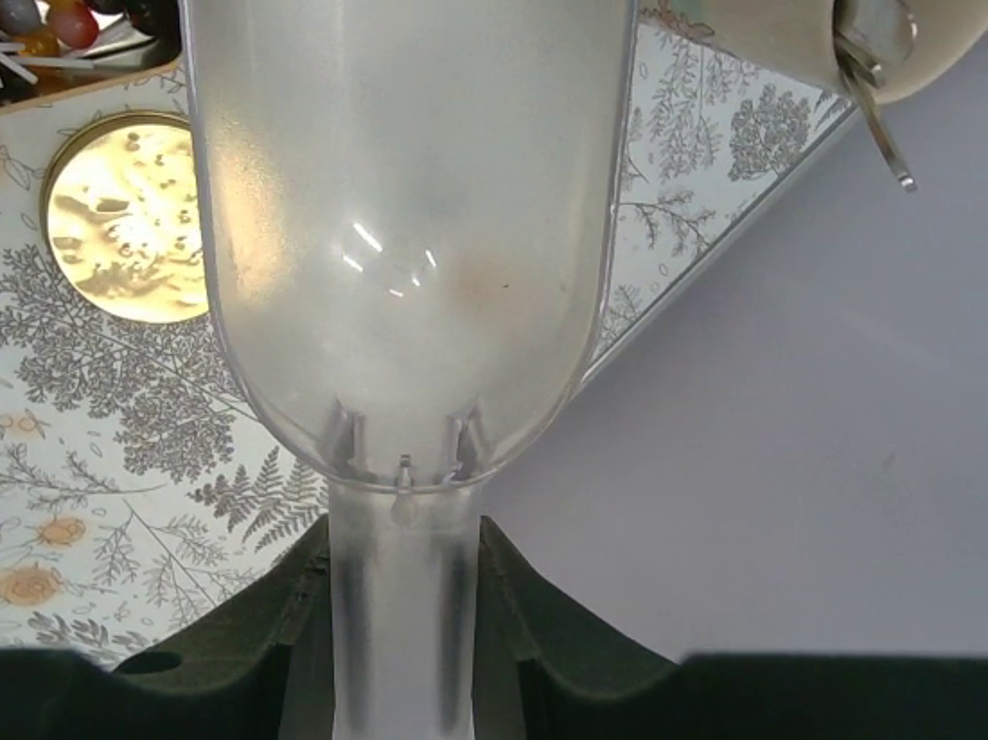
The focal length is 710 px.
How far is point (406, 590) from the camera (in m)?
0.111
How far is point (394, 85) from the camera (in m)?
0.083
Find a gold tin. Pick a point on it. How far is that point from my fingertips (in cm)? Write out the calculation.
Where the fingertips would meet: at (407, 530), depth ≈ 14.9 cm
Gold tin: at (119, 189), depth ≈ 26.8 cm
Forward = object depth − fingertip depth = 26.8 − 14.9 = 11.9 cm
Right of the fingertips ≈ -11.1 cm
Down from the fingertips ≈ -11.5 cm
Straight-line distance = √(forward² + right² + down²) = √(11.9² + (-11.1)² + (-11.5)²) = 19.9 cm
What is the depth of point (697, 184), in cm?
40.6
